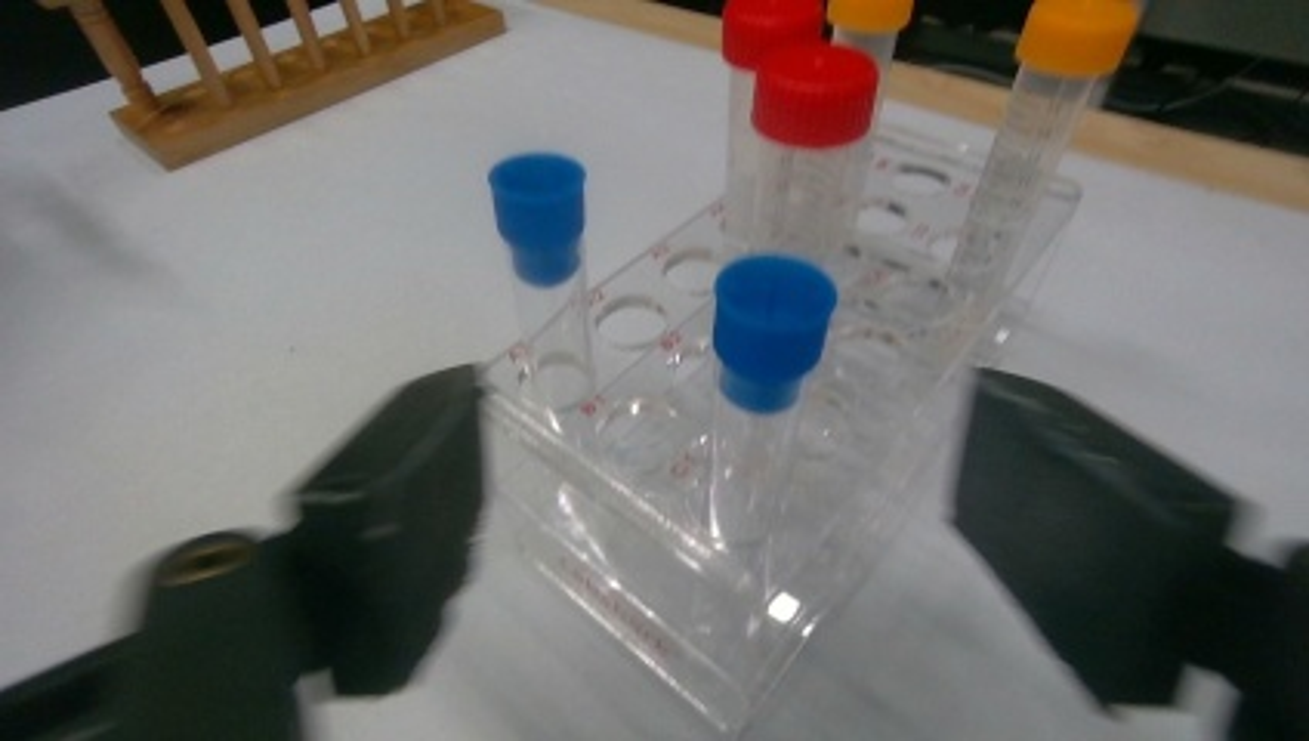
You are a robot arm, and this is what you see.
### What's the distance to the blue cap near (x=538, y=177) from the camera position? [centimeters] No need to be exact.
Around 11 cm

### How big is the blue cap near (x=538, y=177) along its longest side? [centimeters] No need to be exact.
Around 2 cm

